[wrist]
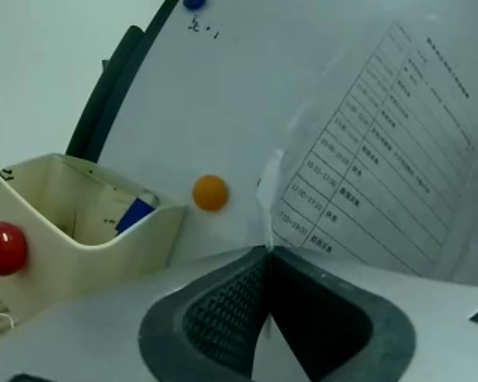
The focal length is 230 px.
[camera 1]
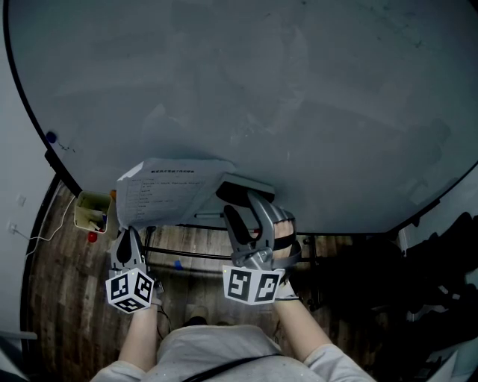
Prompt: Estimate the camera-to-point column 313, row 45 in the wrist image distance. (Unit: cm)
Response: 19.2 cm

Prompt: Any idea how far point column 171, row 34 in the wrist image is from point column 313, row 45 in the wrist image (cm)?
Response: 16.6 cm

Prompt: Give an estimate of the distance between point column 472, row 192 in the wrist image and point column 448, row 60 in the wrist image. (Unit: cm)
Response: 13.8 cm

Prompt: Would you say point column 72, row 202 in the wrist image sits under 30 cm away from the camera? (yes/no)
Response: Yes

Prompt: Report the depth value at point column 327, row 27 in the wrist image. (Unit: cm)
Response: 19.1 cm

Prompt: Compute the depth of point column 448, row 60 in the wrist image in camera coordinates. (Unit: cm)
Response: 14.8 cm

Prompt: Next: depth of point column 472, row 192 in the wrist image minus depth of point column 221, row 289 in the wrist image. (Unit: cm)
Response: 5.8 cm

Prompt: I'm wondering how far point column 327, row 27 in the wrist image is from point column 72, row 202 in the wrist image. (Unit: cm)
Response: 29.4 cm

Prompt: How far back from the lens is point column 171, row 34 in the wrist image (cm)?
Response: 22.3 cm

